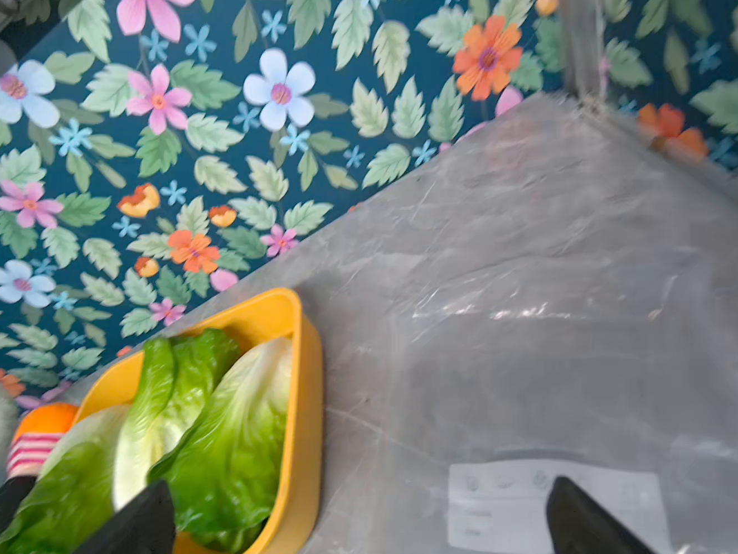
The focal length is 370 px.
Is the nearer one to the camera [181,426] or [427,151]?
[181,426]

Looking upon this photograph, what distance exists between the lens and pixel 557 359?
29.8 cm

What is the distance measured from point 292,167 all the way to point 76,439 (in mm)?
396

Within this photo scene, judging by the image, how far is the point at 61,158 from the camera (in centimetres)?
44.9

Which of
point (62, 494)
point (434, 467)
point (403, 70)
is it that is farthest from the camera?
point (403, 70)

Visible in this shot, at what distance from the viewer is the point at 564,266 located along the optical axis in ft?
1.125

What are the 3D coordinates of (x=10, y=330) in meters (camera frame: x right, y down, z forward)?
(-0.607, 0.084, 0.600)

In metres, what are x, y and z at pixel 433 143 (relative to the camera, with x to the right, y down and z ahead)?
(0.086, -0.168, 0.516)

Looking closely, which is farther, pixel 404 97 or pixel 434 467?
pixel 404 97

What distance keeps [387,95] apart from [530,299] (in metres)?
0.286

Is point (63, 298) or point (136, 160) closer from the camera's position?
point (136, 160)

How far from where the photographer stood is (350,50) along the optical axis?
43.0 cm

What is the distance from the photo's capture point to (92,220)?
50.6cm

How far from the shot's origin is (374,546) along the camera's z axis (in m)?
0.282

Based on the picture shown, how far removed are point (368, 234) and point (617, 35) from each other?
33.5 centimetres

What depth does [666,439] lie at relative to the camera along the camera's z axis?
9.45 inches

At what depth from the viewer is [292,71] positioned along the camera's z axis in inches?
17.07

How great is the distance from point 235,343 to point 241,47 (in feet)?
1.006

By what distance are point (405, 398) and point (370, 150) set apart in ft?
1.025

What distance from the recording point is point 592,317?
30.5 cm

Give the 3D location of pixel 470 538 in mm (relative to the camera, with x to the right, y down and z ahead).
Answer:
(69, 168, 257)

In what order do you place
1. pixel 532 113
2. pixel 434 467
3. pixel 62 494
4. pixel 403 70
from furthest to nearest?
pixel 532 113 → pixel 403 70 → pixel 62 494 → pixel 434 467

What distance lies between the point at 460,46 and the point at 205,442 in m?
0.468
